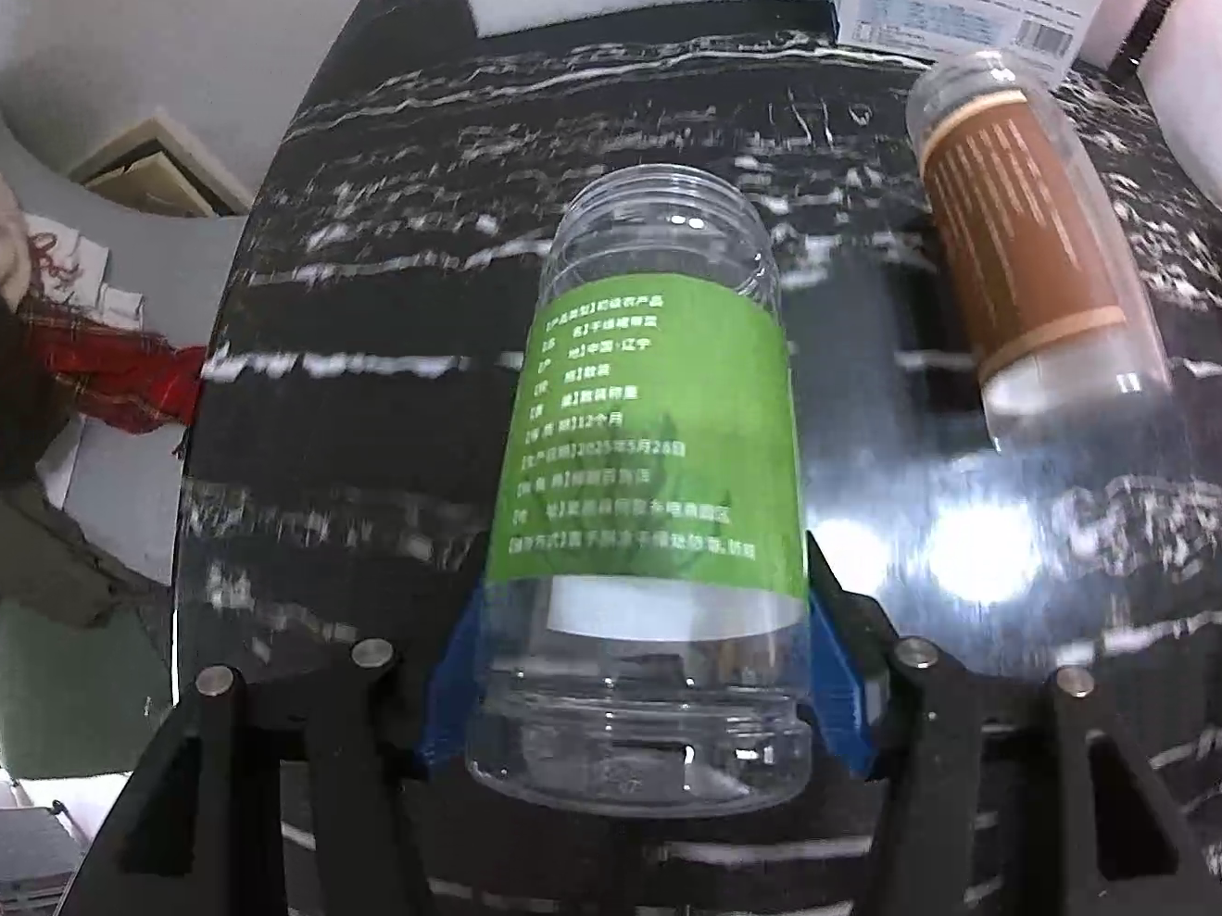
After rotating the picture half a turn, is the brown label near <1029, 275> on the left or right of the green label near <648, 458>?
Left
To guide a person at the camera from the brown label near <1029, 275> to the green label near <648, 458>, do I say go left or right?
Left
